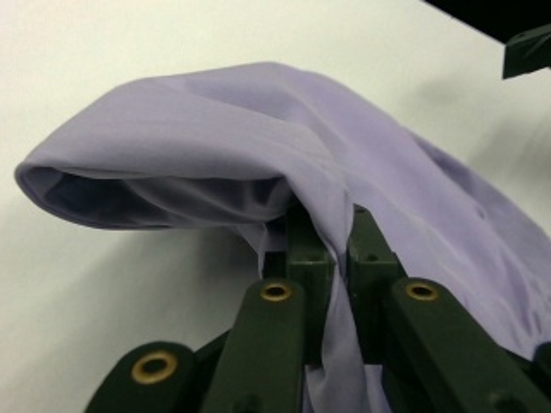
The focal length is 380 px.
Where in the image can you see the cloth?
[274, 121]

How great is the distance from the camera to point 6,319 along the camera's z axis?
140 millimetres

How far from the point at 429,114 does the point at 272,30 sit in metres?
0.145

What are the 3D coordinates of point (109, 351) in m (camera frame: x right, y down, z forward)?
(-0.061, 0.053, 0.139)

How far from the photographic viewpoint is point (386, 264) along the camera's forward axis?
0.256 feet

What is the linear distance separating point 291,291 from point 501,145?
0.891 ft

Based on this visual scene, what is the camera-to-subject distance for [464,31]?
394mm

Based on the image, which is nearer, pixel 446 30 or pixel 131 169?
pixel 131 169

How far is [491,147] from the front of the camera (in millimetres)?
271

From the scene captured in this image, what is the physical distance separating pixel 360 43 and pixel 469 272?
23.6 centimetres

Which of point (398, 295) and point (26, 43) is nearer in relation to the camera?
point (398, 295)

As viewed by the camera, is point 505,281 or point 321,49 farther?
point 321,49

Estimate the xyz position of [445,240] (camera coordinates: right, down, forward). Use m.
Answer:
(0.083, 0.016, 0.179)

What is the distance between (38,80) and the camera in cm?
21.9

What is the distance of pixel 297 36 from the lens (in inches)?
12.28

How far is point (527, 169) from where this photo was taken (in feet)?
0.859

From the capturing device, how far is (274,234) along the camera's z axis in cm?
10.6

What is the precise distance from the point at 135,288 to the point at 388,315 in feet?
0.385
